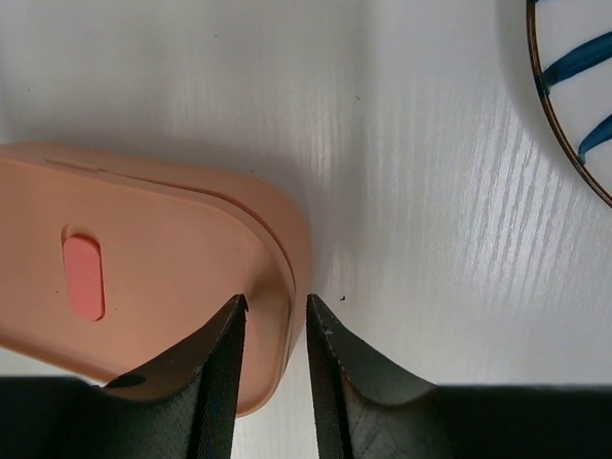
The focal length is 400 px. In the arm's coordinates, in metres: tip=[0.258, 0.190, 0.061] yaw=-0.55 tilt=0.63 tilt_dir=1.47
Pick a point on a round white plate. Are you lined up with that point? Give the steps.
Round white plate: at (569, 26)
Going straight down, the gripper lands at: (273, 299)
Gap right in the image ≈ 0.088 m
Gap up in the image ≈ 0.093 m
Image right, in the arm's axes = (cos(yaw), sin(yaw)) = (cos(-0.55), sin(-0.55)) = (0.853, -0.523)
Image up, in the arm's axes = (-sin(yaw), cos(yaw)) = (0.523, 0.853)
Move = gap right * image right + gap up * image up = 0.088 * (0.853, -0.523) + 0.093 * (0.523, 0.853) = (0.124, 0.033) m
Target = tip + move = (0.258, 0.190) + (0.124, 0.033) = (0.382, 0.223) m
Distance to move = sqrt(0.124^2 + 0.033^2) = 0.128 m
Lined up (within 0.02 m)? 0.128 >= 0.02, so no
